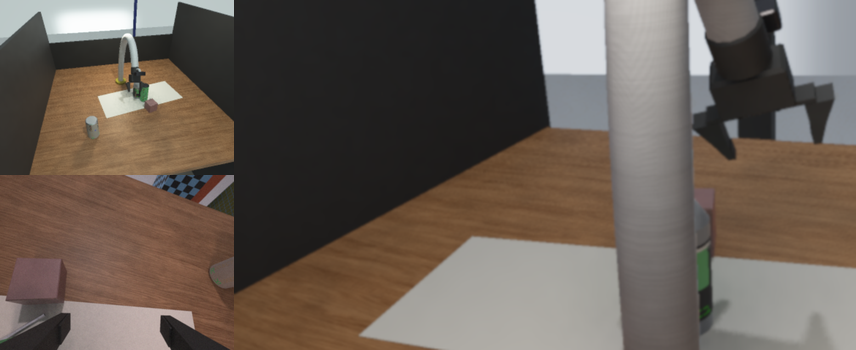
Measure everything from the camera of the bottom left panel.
- est. distance the block at (37, 281) to pixel (56, 216): 18.7 centimetres
- distance from pixel (16, 276) to pixel (223, 297): 43.6 centimetres
- closer to camera (the block at (37, 281) vs pixel (62, 241)): the block at (37, 281)
